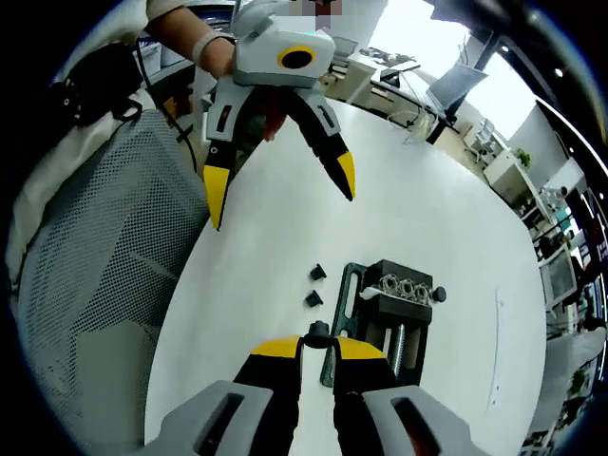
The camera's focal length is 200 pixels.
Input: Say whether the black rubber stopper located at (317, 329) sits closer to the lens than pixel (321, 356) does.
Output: Yes.
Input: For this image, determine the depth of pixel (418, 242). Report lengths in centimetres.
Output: 30.0 centimetres.
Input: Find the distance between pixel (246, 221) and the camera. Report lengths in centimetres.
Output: 24.4 centimetres.
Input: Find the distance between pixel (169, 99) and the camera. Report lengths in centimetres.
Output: 89.0 centimetres.
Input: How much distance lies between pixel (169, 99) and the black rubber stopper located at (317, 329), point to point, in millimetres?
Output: 1680 millimetres.
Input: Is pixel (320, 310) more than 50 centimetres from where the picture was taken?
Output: No.
